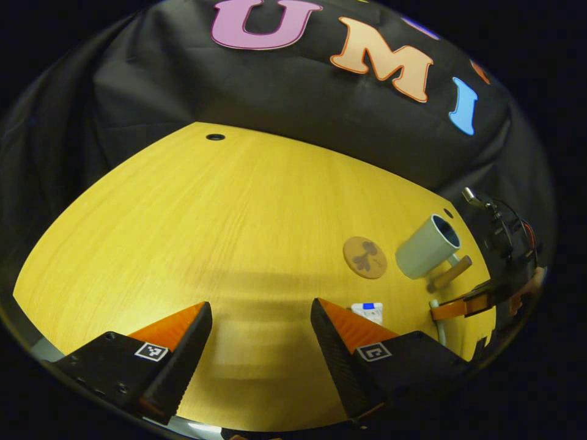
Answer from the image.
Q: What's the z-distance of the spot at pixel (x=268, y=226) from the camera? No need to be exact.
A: 280 millimetres
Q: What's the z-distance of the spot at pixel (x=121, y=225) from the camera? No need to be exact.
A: 190 millimetres
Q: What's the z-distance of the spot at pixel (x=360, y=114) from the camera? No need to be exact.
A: 507 millimetres
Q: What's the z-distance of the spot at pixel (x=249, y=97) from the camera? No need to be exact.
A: 480 millimetres
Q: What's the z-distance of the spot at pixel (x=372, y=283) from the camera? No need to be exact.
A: 258 millimetres
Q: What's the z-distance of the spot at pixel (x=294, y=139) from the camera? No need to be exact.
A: 603 millimetres
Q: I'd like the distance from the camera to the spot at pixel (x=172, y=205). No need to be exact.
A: 248 millimetres
